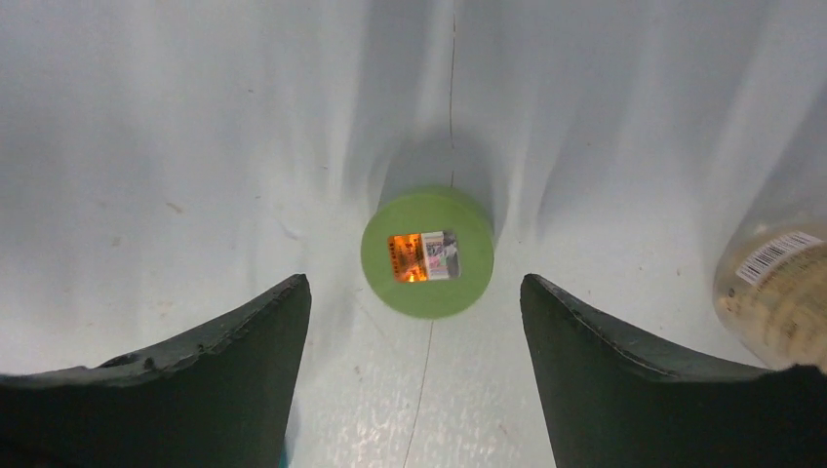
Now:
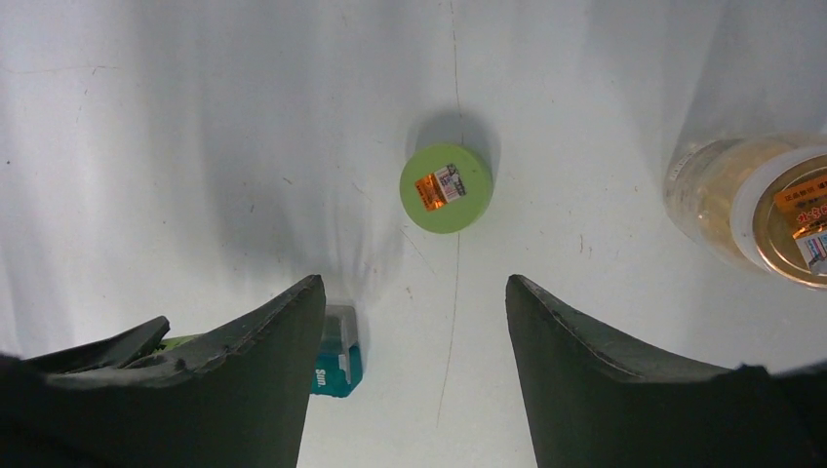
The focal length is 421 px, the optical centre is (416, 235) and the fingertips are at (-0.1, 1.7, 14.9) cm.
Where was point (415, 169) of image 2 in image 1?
[393, 222]
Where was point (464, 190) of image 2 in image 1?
[458, 271]
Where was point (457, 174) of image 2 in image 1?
[455, 247]
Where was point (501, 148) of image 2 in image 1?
[510, 198]
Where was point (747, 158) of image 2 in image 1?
out of view
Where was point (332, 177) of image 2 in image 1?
[250, 210]
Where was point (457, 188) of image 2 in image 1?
[449, 266]
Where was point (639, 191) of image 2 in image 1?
[681, 276]
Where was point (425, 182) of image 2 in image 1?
[404, 243]
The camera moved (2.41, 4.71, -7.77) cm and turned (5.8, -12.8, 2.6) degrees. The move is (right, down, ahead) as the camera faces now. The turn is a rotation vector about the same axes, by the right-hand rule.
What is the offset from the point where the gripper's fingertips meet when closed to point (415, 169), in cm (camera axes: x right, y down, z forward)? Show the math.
In image 1: (393, 222)
Lens distortion: small
With the camera's turn undone = (393, 222) rotated by (-5.8, 12.8, -2.6) degrees = (488, 264)
Shift in y = 264 - 169 = 95 px
Pixels from centre = 264 - 235 = 29 px
Depth = (focal length * move down - pixels from centre * move ahead) / shift = (421 * 4.71 - 29 * (-7.77)) / 95 = (1982.91 - (-225.33)) / 95 = 2208.24 / 95 = 23.2 cm
Right of the camera = (x - centre x) * depth / focal length = (415 - 416) * 23.2 / 421 = -0.1 cm
Down from the camera = (y - centre y) * depth / focal length = (169 - 235) * 23.2 / 421 = -3.6 cm
Offset = (right, down, depth) - fingertips = (-0.1, -3.6, 23.2) - (-0.1, 1.7, 14.9) = (0.0, -5.3, 8.3) cm
Between the fingers? no
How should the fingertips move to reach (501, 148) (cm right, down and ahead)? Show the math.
In image 1: (510, 198)
Lens distortion: small
With the camera's turn undone = (510, 198) rotated by (-5.8, 12.8, -2.6) degrees = (614, 233)
Shift in x = 614 - 501 = 113 px
Pixels from centre = 614 - 416 = 198 px
Depth = (focal length * move right - pixels from centre * move ahead) / shift = (421 * 2.41 - 198 * (-7.77)) / 113 = (1014.61 - (-1538.46)) / 113 = 2553.07 / 113 = 22.6 cm
Right of the camera = (x - centre x) * depth / focal length = (501 - 416) * 22.6 / 421 = 4.6 cm
Down from the camera = (y - centre y) * depth / focal length = (148 - 235) * 22.6 / 421 = -4.7 cm
Offset = (right, down, depth) - fingertips = (4.6, -4.7, 22.6) - (-0.1, 1.7, 14.9) = (4.7, -6.4, 7.7) cm
Between the fingers? no
